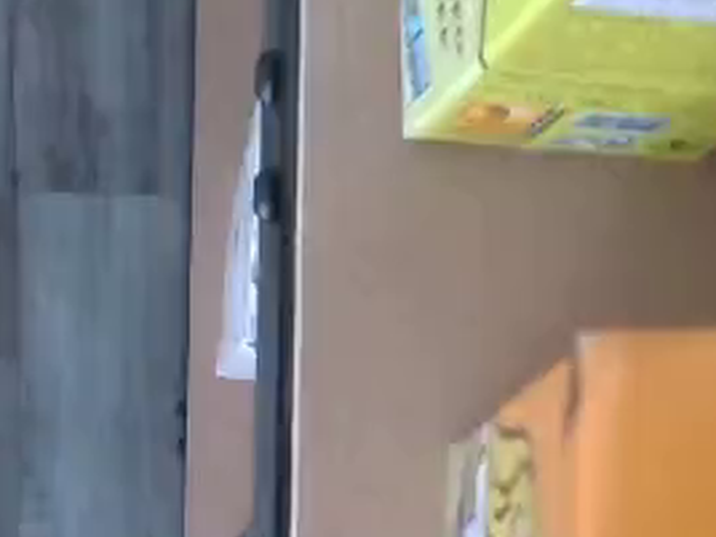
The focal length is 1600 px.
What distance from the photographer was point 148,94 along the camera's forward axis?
98.0 centimetres

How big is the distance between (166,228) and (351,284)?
72.7cm

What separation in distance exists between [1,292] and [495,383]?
73.6 centimetres

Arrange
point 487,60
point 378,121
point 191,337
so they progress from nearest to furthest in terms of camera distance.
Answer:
point 487,60 → point 378,121 → point 191,337

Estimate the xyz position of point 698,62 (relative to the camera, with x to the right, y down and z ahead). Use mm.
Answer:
(43, -26, 207)

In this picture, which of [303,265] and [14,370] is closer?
[303,265]

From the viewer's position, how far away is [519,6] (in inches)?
7.69

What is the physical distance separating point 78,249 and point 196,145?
0.356 ft

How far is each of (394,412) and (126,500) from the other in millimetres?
715

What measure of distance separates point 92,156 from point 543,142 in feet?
2.435

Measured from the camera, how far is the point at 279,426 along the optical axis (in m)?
0.273

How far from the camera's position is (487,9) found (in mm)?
208

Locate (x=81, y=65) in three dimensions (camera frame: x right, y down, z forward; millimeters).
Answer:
(-165, -120, 977)

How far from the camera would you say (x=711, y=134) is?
0.243 m

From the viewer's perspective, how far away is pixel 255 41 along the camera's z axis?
0.919 meters

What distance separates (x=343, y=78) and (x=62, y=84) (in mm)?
742

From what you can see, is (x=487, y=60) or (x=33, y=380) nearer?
(x=487, y=60)

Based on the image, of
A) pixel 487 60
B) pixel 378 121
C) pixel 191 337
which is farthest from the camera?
pixel 191 337

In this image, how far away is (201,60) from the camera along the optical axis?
914mm

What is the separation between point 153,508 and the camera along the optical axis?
3.091ft

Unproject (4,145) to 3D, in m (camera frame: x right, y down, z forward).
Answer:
(-0.209, -0.072, 0.964)

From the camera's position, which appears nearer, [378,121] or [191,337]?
[378,121]

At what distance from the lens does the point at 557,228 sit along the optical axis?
0.844ft
